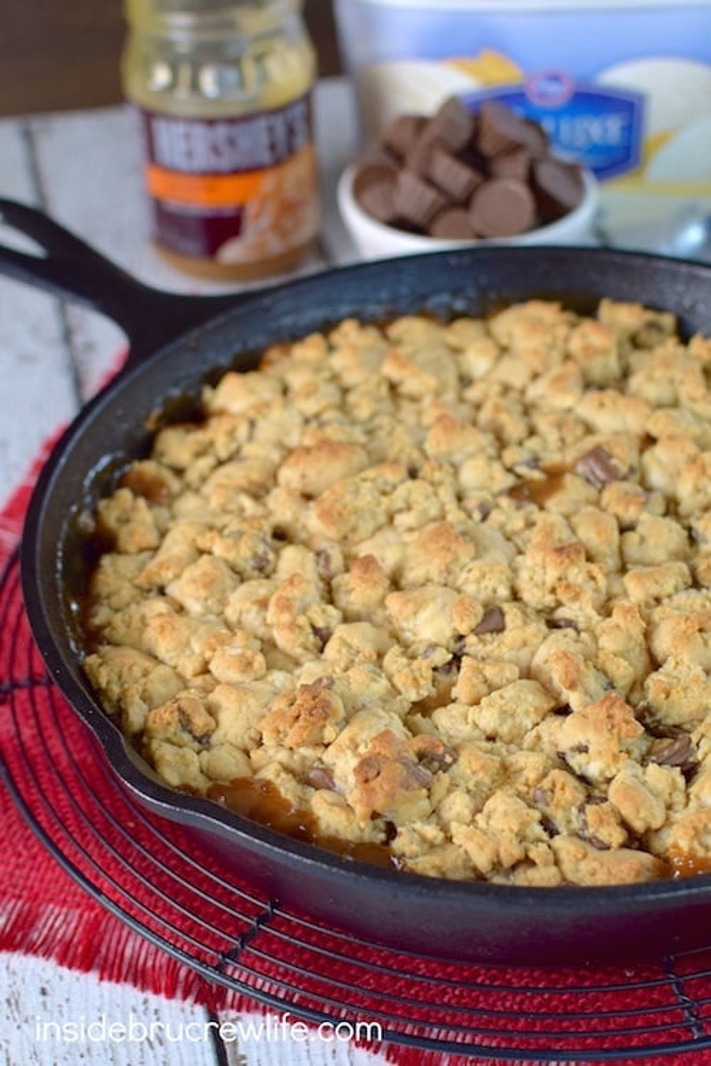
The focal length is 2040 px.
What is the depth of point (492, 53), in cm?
78.8
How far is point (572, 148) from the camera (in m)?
0.807
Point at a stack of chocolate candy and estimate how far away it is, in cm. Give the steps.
Position in the image: (467, 174)
Edges: (356, 171), (580, 176)
Apparent span = sqrt((580 - 356)^2 + (176 - 171)^2) = 224 px
True span ≈ 8.3 cm
Depth = focal length * true span / apparent span = 2040 * 8.3 / 224 = 75.6 cm
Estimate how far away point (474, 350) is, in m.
0.678
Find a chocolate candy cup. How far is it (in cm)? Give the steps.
Position in the image: (506, 131)
Edges: (479, 120), (546, 145)
Apparent span = sqrt((546 - 479)^2 + (145 - 120)^2) = 72 px
True span ≈ 2.6 cm
Depth = focal length * true span / apparent span = 2040 * 2.6 / 72 = 73.7 cm
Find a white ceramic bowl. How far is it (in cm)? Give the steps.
Position in the image: (414, 243)
Edges: (346, 226), (593, 226)
Apparent span = 593 - 346 = 247 px
True span ≈ 9.3 cm
Depth = focal length * true span / apparent span = 2040 * 9.3 / 247 = 76.8 cm
